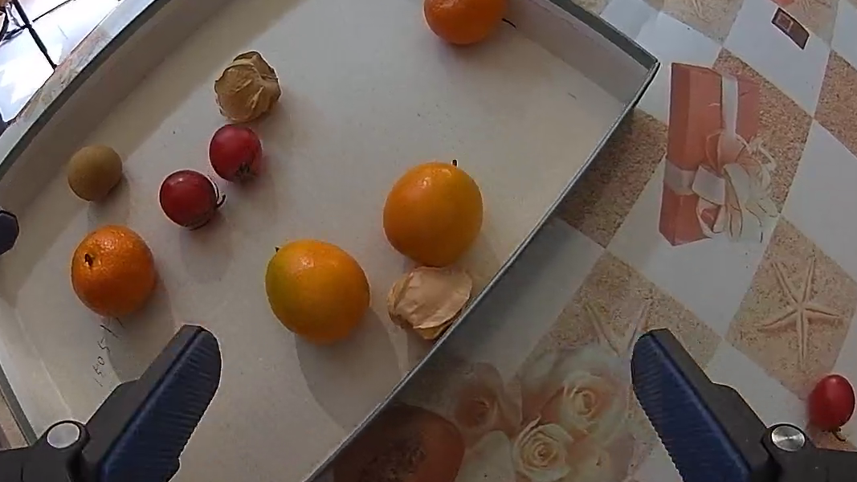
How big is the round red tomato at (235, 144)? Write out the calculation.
Physical span ≈ 2.3 cm
Endpoints: (235, 124), (235, 181)
Apparent span = 181 - 124 = 57 px
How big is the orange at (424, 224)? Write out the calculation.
Physical span ≈ 3.5 cm
Endpoints: (403, 253), (464, 172)
Apparent span = √((464 - 403)² + (253 - 172)²) = 101 px
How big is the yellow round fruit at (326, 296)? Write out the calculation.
Physical span ≈ 3.7 cm
Endpoints: (270, 259), (361, 319)
Apparent span = √((361 - 270)² + (319 - 259)²) = 109 px
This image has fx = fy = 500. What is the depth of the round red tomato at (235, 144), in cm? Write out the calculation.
Depth = focal length · physical span / apparent span = 500 · 2.3 / 57 = 20.2 cm
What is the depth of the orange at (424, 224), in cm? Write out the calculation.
Depth = focal length · physical span / apparent span = 500 · 3.5 / 101 = 17.3 cm
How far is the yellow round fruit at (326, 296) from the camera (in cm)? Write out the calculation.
Depth = focal length · physical span / apparent span = 500 · 3.7 / 109 = 17.0 cm
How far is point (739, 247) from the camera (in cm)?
17.8
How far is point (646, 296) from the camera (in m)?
0.175
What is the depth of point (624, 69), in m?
0.192
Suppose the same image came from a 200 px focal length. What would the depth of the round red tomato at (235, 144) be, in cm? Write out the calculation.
Depth = focal length · physical span / apparent span = 200 · 2.3 / 57 = 8.1 cm
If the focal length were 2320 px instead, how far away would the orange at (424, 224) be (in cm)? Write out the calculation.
Depth = focal length · physical span / apparent span = 2320 · 3.5 / 101 = 80.4 cm
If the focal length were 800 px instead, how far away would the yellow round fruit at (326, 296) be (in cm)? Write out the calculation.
Depth = focal length · physical span / apparent span = 800 · 3.7 / 109 = 27.2 cm
